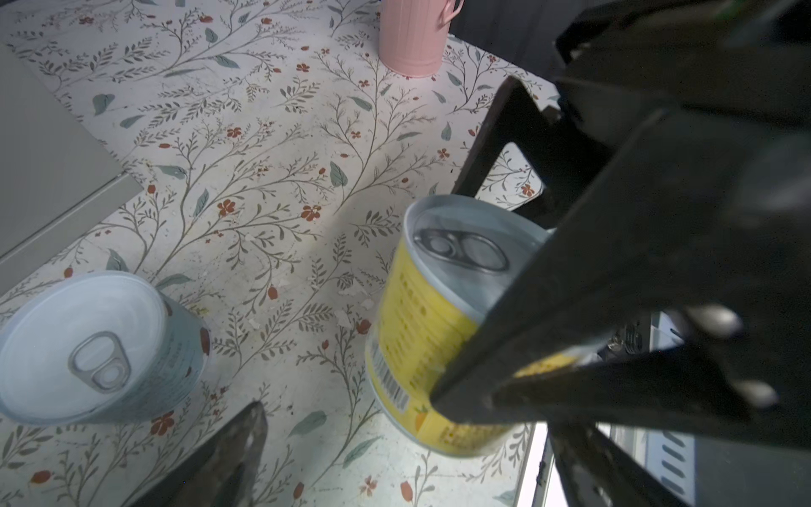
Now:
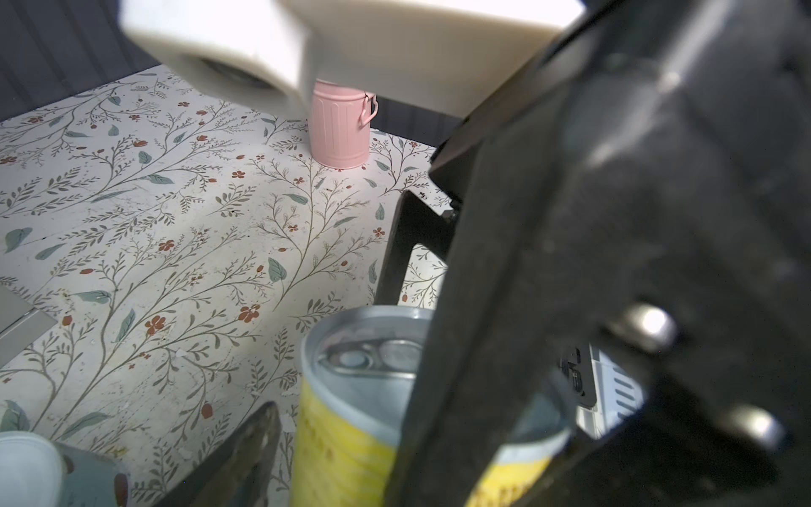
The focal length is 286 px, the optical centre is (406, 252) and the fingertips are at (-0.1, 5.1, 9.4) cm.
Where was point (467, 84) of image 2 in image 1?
out of view
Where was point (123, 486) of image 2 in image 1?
[206, 338]
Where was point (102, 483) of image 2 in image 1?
[191, 331]
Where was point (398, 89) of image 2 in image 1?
out of view
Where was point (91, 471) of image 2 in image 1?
[183, 319]
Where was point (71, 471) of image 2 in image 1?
[170, 314]
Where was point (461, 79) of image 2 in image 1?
out of view
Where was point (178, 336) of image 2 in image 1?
[247, 222]
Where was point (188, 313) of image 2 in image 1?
[255, 202]
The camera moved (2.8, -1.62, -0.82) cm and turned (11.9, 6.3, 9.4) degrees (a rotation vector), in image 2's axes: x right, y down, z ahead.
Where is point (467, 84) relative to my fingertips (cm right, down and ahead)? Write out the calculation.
In image 1: out of view, so can't triangulate
Estimated depth ≈ 7.7 cm
Right of the camera ≈ 1.7 cm
Down from the camera ≈ -4.2 cm
From the fingertips = (right, down, depth) - fingertips = (1.7, -4.2, 7.7) - (-0.1, 5.1, 9.4) = (1.8, -9.3, -1.7) cm
Between the fingers? no
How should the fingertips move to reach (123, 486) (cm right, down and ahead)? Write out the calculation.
In image 1: (206, 338)
Lens distortion: small
Corrected for the turn = (206, 338) rotated by (-11.9, -6.3, -9.4) degrees = (155, 463)
Disparity in x = 155 - 123 = 32 px
Pixels from centre = 155 - 406 = -251 px
Depth = (focal length × move right - pixels from centre × move ahead) / disparity = (286 × 2.8 - (-251) × (-0.82)) / 32 = (800.8 - 205.82) / 32 = 594.98 / 32 = 18.6 cm
Right of the camera ≈ -18.5 cm
Down from the camera ≈ 14.2 cm
From the fingertips = (right, down, depth) - fingertips = (-18.5, 14.2, 18.6) - (-0.1, 5.1, 9.4) = (-18.4, 9.1, 9.2) cm
Between the fingers? no
